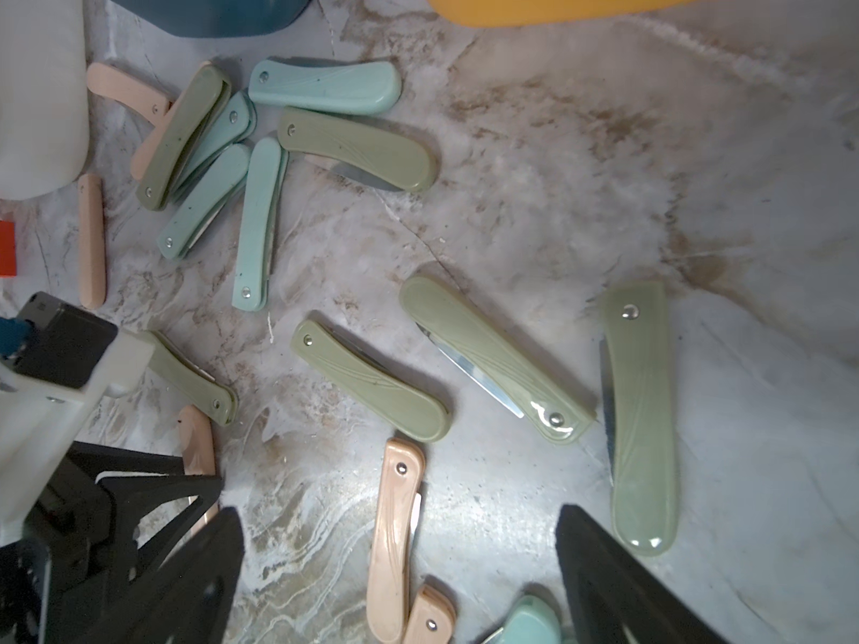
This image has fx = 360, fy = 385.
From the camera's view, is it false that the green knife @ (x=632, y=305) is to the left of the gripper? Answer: yes
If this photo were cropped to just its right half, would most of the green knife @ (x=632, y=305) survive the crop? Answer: yes
